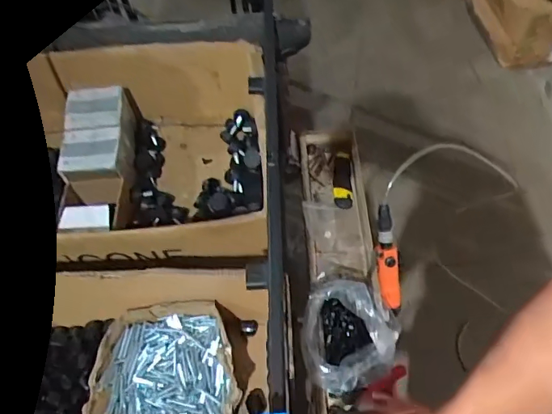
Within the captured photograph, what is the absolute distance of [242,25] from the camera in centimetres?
81.0

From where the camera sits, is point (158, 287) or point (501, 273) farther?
point (501, 273)

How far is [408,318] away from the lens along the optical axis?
1395mm

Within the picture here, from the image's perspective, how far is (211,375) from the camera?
58.0cm

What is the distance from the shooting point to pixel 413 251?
194.5 cm

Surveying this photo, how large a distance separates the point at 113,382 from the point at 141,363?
0.038 m

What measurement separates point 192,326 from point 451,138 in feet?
5.672

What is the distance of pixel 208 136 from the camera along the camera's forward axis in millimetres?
823

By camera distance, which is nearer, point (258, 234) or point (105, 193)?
point (258, 234)

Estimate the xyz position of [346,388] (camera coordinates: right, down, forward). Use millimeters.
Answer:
(106, 275, 710)

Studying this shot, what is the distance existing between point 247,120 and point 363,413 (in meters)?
0.503

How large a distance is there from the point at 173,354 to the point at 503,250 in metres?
1.825

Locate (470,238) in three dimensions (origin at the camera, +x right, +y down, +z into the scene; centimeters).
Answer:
(82.1, 13.4, 197.5)

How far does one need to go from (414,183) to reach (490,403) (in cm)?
139.2

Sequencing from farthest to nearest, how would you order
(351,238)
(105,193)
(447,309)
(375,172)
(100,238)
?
1. (375,172)
2. (447,309)
3. (351,238)
4. (105,193)
5. (100,238)

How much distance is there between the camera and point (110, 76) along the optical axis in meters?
0.857

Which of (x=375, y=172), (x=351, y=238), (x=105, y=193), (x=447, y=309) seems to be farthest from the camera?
(x=375, y=172)

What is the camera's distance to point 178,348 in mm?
597

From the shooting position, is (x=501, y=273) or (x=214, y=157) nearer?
(x=214, y=157)

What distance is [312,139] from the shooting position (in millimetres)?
1074

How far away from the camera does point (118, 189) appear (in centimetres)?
73.9

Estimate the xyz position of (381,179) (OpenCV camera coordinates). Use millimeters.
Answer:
(402, -106, 1780)

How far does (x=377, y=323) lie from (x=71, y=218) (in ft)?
1.630
